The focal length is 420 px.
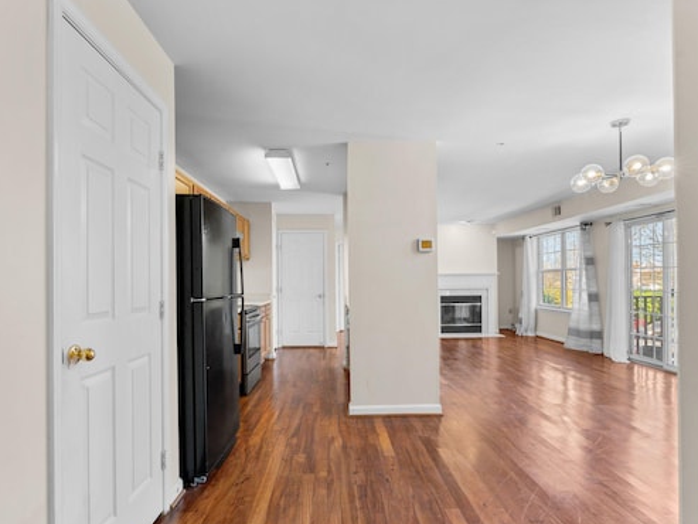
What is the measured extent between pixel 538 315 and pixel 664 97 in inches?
253

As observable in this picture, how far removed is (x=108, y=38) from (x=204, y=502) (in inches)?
89.5

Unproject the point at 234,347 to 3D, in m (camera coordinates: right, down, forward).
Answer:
(-0.85, 0.64, 3.03)

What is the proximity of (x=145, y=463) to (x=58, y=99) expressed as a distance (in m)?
1.58

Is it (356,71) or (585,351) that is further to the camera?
(585,351)

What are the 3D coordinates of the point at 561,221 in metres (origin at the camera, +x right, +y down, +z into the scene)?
(3.48, -0.65, 7.01)

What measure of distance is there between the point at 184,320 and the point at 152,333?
0.39m

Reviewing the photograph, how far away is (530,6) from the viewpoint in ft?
6.55

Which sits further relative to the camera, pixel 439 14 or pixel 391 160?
pixel 391 160

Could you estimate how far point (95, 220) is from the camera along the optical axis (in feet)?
5.14

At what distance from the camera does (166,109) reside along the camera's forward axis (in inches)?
89.0

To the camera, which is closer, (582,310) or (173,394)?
(173,394)

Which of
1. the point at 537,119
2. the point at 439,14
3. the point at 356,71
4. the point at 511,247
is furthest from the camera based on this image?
the point at 511,247

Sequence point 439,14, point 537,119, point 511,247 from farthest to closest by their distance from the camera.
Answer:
point 511,247, point 537,119, point 439,14

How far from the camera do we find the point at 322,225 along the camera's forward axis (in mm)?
7610

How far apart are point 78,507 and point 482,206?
6891mm

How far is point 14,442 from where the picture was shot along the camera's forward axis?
1.12 m

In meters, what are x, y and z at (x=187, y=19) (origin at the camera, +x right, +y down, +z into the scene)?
(-0.78, -1.16, 2.01)

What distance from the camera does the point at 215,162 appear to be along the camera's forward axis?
14.2 feet

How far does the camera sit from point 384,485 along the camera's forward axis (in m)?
2.41

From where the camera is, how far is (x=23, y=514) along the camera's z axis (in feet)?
3.73

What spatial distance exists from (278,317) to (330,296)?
1.02 metres

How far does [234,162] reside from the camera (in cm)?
435
